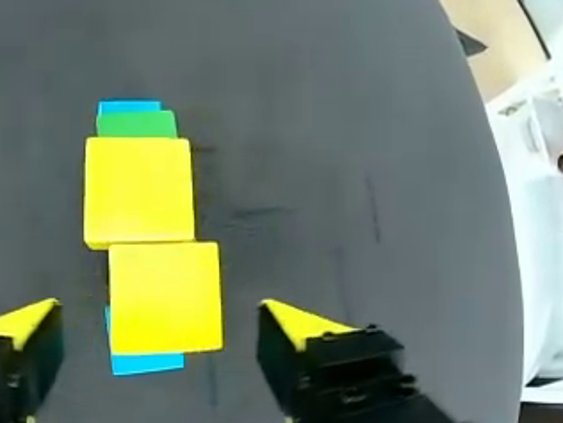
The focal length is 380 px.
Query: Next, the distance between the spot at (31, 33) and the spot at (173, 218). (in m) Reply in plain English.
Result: Estimated: 0.173 m.
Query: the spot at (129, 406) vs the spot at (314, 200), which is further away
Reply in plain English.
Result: I think the spot at (314, 200).
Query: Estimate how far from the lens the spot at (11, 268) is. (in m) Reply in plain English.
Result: The spot at (11, 268) sits about 0.144 m away.
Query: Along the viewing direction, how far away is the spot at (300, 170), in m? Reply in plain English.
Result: Close to 0.215 m.
